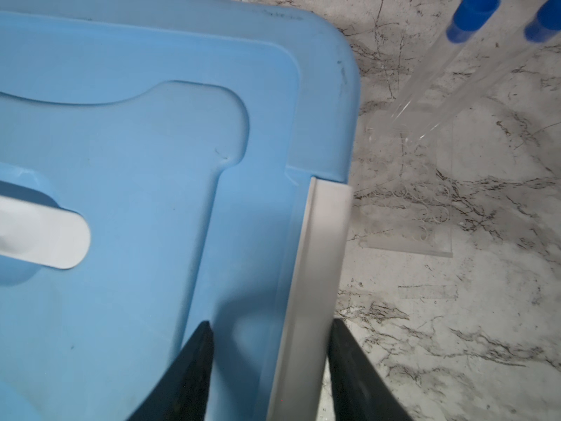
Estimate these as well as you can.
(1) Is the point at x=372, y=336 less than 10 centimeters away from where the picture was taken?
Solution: No
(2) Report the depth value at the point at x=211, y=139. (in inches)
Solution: 4.1 inches
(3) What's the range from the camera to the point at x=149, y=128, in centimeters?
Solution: 10.8 centimeters
